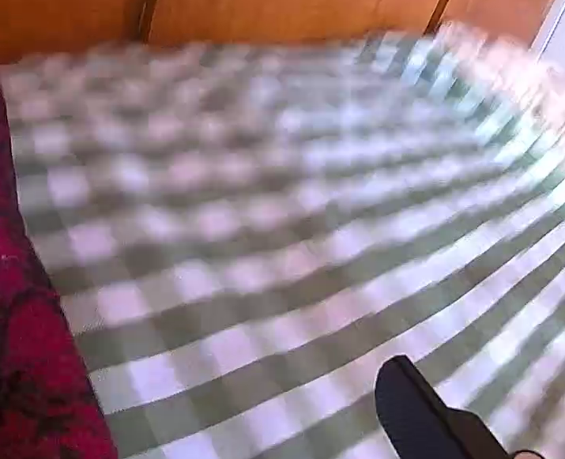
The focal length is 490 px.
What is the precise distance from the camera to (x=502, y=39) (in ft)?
2.43

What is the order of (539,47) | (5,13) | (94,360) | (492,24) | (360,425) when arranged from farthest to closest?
1. (539,47)
2. (492,24)
3. (5,13)
4. (360,425)
5. (94,360)

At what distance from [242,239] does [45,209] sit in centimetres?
9.0

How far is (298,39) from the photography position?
49.1cm

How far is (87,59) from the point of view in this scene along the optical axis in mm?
306

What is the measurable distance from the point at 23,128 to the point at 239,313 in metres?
0.14

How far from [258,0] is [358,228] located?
0.867ft

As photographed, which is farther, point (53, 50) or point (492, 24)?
point (492, 24)

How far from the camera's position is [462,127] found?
45.9 cm

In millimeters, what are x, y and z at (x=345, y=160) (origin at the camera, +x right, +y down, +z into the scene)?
(42, -44, 321)

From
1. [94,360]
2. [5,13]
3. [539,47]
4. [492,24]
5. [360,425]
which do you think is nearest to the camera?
[94,360]

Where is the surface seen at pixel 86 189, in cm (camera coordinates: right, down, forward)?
(-8.7, -1.8, 20.8)

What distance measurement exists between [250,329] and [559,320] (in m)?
0.23

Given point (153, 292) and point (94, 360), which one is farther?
point (153, 292)

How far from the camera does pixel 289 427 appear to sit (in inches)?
6.54

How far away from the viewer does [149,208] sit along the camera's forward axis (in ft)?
0.71

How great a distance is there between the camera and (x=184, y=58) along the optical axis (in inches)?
13.87

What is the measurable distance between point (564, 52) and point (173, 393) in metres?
0.96

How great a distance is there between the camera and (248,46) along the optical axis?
0.41 metres

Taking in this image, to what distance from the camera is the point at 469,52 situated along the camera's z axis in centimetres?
58.2

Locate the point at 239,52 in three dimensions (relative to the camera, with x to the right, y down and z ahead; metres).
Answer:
(-0.032, -0.147, 0.393)

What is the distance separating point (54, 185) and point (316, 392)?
0.466 feet

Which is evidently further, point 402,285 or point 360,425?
point 402,285
